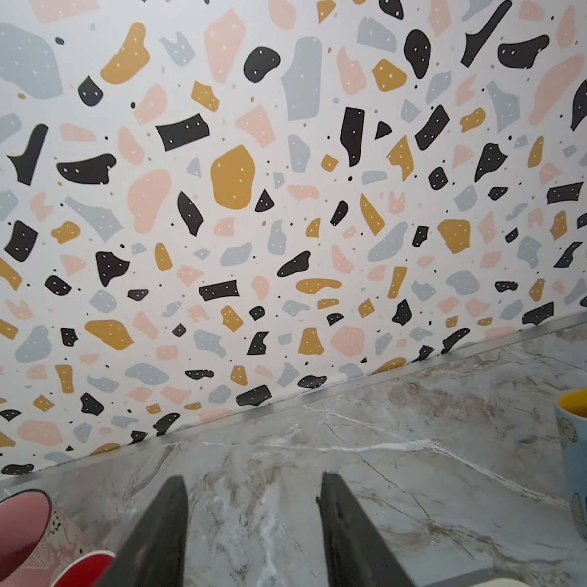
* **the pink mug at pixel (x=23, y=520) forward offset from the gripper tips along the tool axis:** 153 mm.
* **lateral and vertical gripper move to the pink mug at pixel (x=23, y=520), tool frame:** Left 249 mm, down 261 mm.
